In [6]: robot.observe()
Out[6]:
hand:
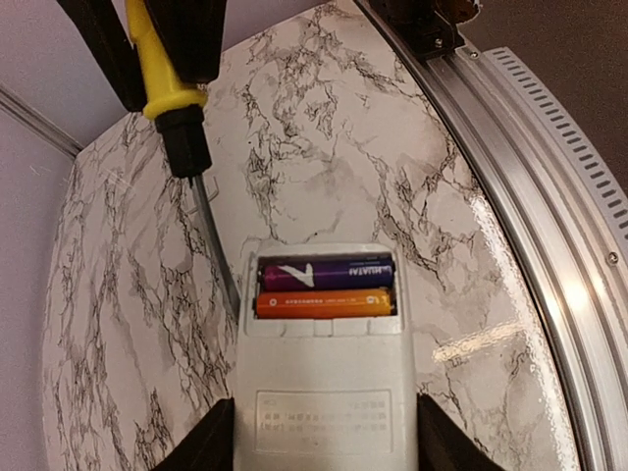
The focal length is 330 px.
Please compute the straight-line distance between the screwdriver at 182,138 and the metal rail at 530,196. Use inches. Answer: The direct distance between the screwdriver at 182,138 and the metal rail at 530,196 works out to 11.1 inches.
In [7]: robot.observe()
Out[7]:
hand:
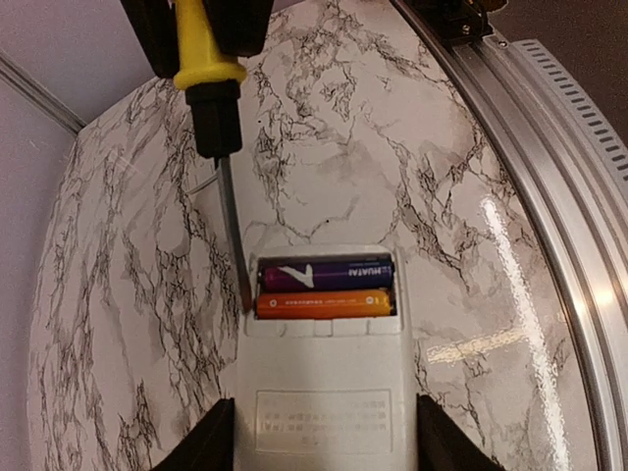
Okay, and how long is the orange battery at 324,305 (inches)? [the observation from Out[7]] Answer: The actual length of the orange battery at 324,305 is close to 1.7 inches.
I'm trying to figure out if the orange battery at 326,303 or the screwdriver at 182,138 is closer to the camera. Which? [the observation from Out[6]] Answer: Measured from the camera, the closer of the orange battery at 326,303 and the screwdriver at 182,138 is the screwdriver.
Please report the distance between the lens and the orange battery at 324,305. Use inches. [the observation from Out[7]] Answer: The camera depth at the orange battery at 324,305 is 4.0 inches.
